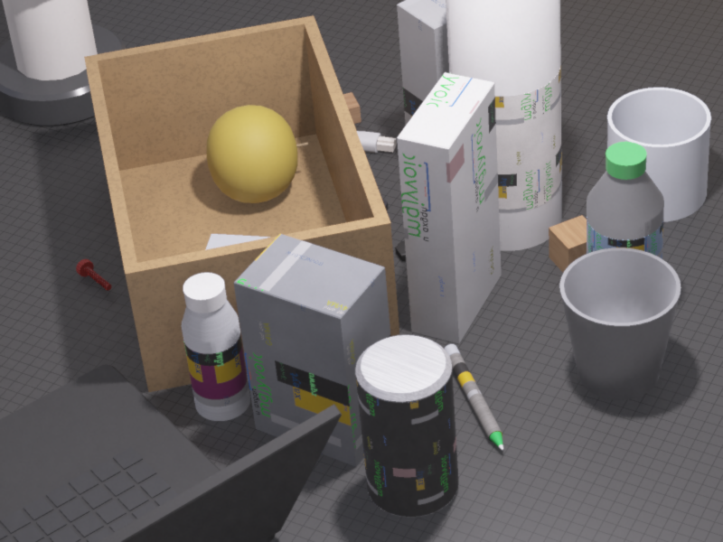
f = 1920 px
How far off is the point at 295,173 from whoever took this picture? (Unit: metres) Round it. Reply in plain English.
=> The camera sees the point at 295,173 at a depth of 1.6 m.
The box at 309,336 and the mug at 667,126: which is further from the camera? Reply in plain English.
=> Of the box at 309,336 and the mug at 667,126, the camera is farther from the mug.
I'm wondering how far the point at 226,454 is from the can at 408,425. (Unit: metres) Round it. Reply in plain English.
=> The 3D distance between the can at 408,425 and the point at 226,454 comes to 0.2 m.
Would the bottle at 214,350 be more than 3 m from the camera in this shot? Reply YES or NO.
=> NO
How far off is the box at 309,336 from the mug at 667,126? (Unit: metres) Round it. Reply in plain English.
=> Going straight from the mug at 667,126 to the box at 309,336 covers 0.4 m.
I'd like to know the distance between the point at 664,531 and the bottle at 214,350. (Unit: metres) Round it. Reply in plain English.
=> The vector from the point at 664,531 to the bottle at 214,350 has a length of 0.3 m.
